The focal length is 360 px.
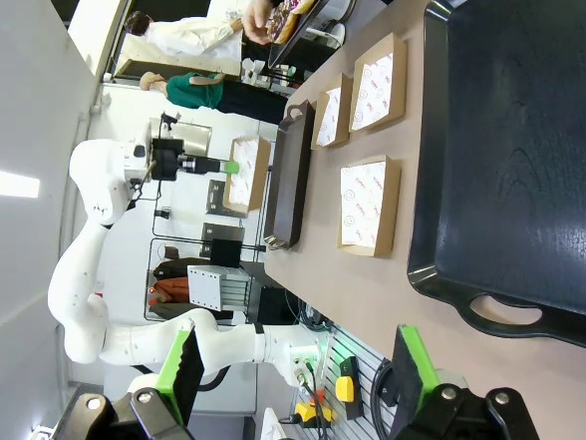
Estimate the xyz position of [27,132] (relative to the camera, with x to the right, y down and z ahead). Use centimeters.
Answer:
(-216.0, -74.2, 233.0)

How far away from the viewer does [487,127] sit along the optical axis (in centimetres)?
33.7

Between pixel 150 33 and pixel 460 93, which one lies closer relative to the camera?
pixel 460 93

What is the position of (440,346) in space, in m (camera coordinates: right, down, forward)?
(0.170, 0.143, 0.372)

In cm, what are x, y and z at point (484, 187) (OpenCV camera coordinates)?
(19.7, -3.5, 33.6)

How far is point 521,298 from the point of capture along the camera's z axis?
10.74 inches

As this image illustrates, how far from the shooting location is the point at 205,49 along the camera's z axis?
83.82 inches

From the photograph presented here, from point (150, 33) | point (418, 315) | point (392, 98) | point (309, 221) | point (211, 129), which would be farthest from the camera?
point (211, 129)

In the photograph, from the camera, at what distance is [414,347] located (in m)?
0.108

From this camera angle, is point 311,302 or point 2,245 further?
point 2,245

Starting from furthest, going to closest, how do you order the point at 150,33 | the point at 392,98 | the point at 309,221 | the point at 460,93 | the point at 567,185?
the point at 150,33 > the point at 309,221 > the point at 392,98 > the point at 460,93 > the point at 567,185

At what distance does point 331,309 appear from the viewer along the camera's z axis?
0.662 meters

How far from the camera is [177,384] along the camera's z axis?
0.099 m

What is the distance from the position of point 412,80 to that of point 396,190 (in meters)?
0.168

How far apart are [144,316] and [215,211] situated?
1.652 metres

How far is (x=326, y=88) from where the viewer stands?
77.5 cm

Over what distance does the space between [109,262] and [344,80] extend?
424.0 centimetres

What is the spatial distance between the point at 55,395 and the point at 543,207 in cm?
481.8

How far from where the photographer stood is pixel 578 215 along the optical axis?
22.7 cm

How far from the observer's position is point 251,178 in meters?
0.664

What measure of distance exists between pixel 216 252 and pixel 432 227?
86.99 inches

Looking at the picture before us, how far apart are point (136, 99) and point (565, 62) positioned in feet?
15.175

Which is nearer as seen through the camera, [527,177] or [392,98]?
[527,177]
